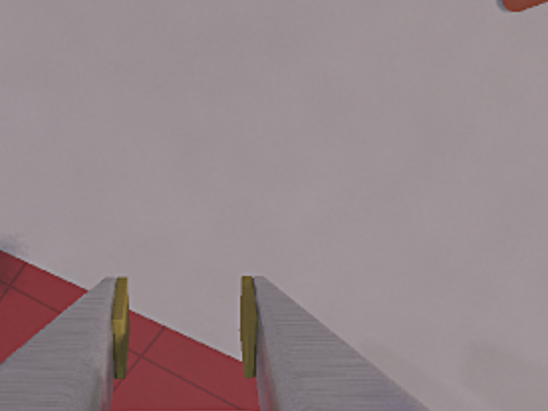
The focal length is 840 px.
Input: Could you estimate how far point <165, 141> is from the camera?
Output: Approximately 19.4 cm.
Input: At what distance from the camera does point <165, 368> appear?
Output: Its depth is about 22.6 cm.
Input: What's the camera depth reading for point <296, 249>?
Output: Point <296, 249> sits about 21.1 cm away.
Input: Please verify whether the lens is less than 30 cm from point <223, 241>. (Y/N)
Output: Y
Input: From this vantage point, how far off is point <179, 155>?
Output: Approximately 19.6 cm.
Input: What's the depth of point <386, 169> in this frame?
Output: Looks like 20.3 cm.
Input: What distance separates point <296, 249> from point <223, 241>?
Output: I'd say 1.9 cm.
